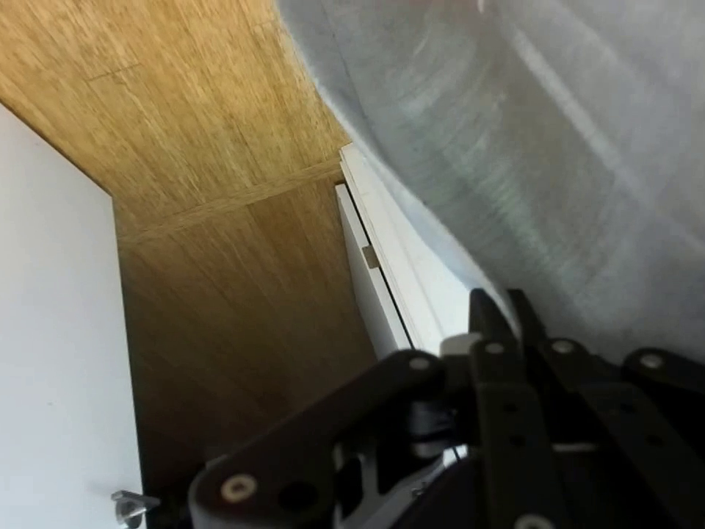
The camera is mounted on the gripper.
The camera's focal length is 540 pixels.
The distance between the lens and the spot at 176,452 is 3.8 metres.
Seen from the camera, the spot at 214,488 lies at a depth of 0.1 metres.
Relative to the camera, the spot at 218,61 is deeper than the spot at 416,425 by 1.4 metres.
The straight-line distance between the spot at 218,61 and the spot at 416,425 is 1.5 metres.
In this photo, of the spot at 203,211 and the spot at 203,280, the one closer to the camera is the spot at 203,211.
